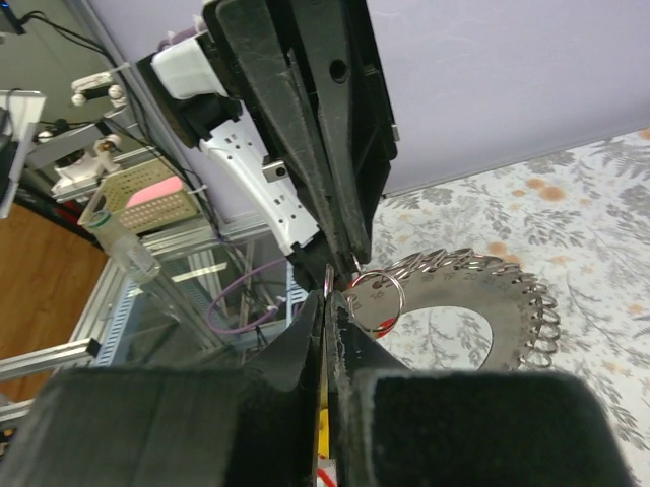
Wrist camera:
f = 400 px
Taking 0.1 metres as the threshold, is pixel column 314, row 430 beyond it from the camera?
no
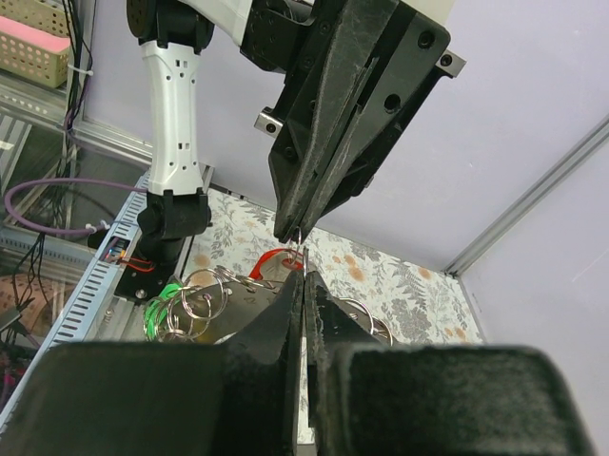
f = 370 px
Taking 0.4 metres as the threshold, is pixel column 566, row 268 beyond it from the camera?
yes
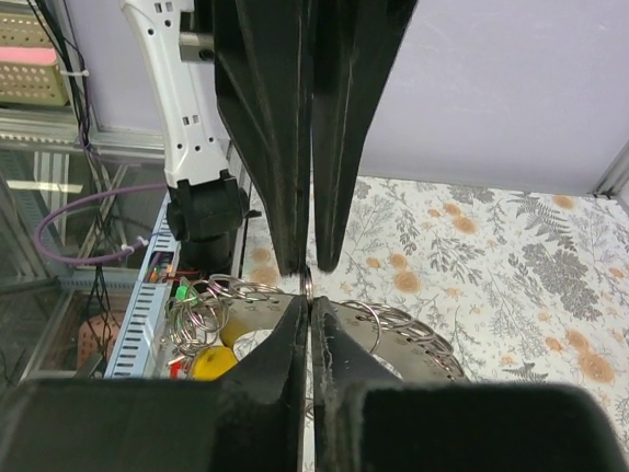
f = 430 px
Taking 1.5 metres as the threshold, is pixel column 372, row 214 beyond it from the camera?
no
